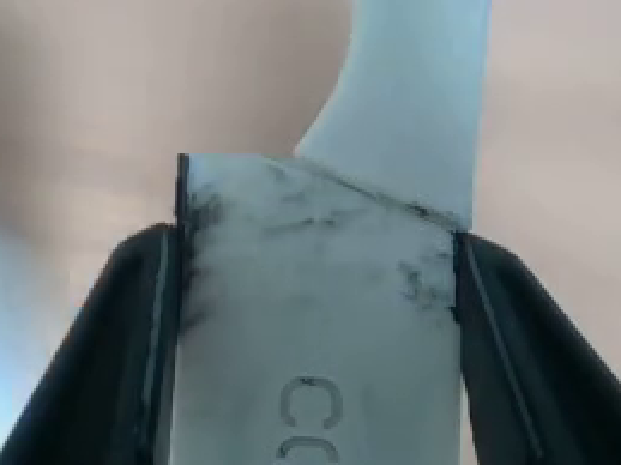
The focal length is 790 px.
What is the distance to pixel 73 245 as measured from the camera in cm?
43.0

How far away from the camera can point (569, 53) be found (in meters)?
0.49

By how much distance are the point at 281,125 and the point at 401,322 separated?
1.129 feet

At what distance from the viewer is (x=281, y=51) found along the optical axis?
19.35 inches

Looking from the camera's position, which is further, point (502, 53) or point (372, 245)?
point (502, 53)

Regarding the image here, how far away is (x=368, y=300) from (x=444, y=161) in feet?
0.11

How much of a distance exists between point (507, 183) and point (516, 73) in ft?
0.26

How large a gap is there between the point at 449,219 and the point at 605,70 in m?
0.38

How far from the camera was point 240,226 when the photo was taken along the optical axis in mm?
139

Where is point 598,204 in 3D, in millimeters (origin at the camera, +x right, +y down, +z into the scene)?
(156, -14, 439)

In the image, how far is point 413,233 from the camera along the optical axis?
140 mm

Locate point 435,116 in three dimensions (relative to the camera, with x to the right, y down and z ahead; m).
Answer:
(0.023, -0.022, 0.152)

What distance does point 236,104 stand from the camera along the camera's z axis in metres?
0.47

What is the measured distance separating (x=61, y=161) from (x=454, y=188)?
357 mm

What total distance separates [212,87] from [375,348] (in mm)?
375

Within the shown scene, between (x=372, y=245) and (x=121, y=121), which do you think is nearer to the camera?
(x=372, y=245)

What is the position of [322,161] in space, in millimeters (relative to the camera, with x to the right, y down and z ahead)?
(2, -13, 146)

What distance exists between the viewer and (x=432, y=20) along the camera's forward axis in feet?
0.51

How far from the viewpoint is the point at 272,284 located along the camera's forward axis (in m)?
0.13

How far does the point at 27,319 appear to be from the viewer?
0.38 m
